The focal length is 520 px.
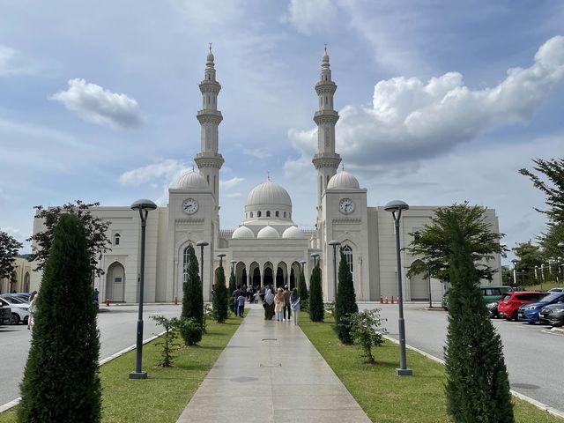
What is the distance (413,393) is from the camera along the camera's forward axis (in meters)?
8.24

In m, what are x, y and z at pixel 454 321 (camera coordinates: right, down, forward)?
(1.81, 1.15, 5.43)

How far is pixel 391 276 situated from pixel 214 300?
31.4 m

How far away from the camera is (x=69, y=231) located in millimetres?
5445

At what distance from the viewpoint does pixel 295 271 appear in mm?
56750

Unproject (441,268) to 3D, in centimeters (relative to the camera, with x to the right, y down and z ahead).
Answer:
(1026, 365, 3319)

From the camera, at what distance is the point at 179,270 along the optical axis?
165 ft

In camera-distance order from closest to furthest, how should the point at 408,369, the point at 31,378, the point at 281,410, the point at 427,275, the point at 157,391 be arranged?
the point at 31,378
the point at 281,410
the point at 157,391
the point at 408,369
the point at 427,275

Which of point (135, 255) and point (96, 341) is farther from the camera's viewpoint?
point (135, 255)

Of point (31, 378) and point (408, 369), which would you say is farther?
point (408, 369)

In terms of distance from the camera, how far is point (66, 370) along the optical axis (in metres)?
4.95

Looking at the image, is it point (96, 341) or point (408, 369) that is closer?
point (96, 341)

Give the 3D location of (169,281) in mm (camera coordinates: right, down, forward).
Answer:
(-10809, 6740, 49750)

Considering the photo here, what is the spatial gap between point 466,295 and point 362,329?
6.02 meters

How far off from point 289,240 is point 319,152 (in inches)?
403

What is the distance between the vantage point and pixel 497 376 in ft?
16.5

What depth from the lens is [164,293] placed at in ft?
165

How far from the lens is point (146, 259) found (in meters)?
51.1

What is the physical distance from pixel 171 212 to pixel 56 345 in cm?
4725

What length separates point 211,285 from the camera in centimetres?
5006

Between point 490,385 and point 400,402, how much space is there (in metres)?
2.90

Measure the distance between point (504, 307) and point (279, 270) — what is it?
128 ft

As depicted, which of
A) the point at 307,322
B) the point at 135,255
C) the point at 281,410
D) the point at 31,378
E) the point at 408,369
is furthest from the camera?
the point at 135,255
